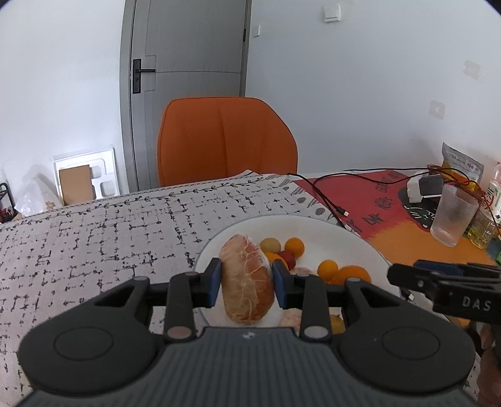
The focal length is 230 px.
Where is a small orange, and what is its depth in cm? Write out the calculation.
Location: (327, 268)
Edge pixels: (320, 262), (334, 276)
Size in pixels = sqrt((334 - 320)^2 + (276 - 262)^2) = 20 px
Actual size: about 2.1 cm
Distance = focal length * actual size / size in pixels = 230 * 2.1 / 20 = 24.1 cm
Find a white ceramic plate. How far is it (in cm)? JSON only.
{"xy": [354, 241], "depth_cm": 26.8}
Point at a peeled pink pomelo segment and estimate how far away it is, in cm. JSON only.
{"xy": [247, 279], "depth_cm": 12.3}
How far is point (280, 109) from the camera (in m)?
1.281
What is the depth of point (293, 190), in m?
0.441
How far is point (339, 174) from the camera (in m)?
0.585
